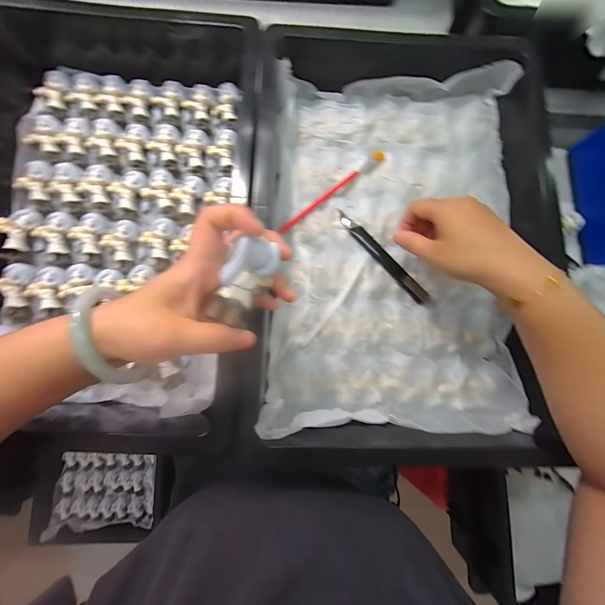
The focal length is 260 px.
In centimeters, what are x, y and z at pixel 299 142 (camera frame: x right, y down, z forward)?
(-0.3, -19.8, 32.0)

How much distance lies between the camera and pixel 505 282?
202mm

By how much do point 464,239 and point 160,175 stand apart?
33.9cm

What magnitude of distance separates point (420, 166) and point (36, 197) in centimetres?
46.8

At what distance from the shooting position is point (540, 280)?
190mm

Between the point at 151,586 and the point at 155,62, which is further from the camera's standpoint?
the point at 155,62

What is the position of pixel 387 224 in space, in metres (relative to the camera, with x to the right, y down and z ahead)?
(0.103, -0.094, 0.312)

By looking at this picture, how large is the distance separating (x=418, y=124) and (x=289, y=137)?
168 mm

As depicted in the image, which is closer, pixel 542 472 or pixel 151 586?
pixel 151 586

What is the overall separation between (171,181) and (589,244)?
1.769 feet

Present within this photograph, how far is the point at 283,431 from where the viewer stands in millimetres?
237

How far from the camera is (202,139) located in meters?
0.325

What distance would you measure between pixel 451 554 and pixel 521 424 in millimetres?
497

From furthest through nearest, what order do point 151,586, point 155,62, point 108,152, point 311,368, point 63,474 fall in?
point 63,474 → point 155,62 → point 108,152 → point 311,368 → point 151,586

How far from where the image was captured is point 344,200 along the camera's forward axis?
1.046 feet

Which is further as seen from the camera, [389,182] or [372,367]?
[389,182]

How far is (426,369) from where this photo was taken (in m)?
0.288

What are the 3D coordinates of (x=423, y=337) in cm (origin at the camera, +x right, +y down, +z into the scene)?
(13.8, 4.0, 29.6)

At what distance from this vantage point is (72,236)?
303 millimetres

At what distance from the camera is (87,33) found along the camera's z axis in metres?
0.333

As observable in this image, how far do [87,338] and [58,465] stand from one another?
872 millimetres

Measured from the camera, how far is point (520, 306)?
0.656 ft

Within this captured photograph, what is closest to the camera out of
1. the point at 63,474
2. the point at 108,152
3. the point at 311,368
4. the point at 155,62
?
the point at 311,368
